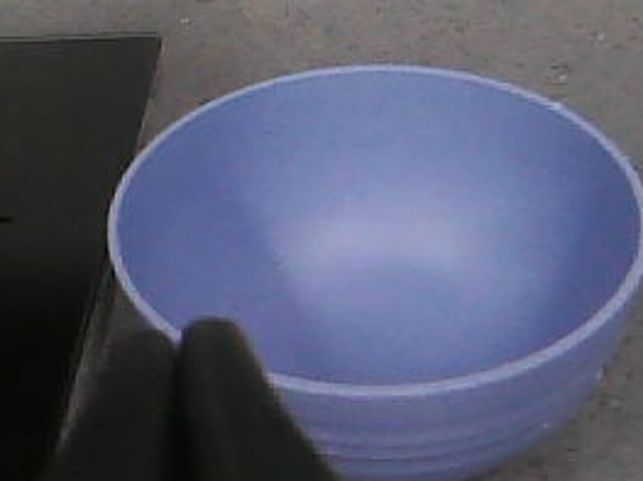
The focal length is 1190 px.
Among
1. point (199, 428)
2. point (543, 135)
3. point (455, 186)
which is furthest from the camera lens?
point (455, 186)

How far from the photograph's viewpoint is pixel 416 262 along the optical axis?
1.355 feet

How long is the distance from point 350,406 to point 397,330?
109mm

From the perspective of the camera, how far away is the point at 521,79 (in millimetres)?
528

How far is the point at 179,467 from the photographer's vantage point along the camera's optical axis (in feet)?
0.307

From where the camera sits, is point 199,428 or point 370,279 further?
point 370,279

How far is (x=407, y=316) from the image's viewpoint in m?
0.400

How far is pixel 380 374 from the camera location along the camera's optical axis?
0.382m

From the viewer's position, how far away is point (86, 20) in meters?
0.589

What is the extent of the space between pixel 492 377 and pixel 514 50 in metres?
0.286

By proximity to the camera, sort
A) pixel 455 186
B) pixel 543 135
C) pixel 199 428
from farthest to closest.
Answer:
pixel 455 186, pixel 543 135, pixel 199 428

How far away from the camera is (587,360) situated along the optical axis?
308 mm

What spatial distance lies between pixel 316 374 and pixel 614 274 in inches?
3.80

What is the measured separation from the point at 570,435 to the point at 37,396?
163 mm

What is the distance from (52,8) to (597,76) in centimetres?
27.1

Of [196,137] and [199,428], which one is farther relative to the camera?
[196,137]

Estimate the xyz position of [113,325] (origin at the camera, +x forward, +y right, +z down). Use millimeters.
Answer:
(417, -72, 30)

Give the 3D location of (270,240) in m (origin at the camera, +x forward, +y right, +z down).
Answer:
(0.407, -0.017, 0.000)

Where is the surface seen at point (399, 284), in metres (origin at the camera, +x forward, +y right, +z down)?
(0.410, 0.026, 0.014)

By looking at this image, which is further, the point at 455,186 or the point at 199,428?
the point at 455,186

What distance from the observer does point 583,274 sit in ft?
1.197

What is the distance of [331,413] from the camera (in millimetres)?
292

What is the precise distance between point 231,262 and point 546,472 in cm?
11.4
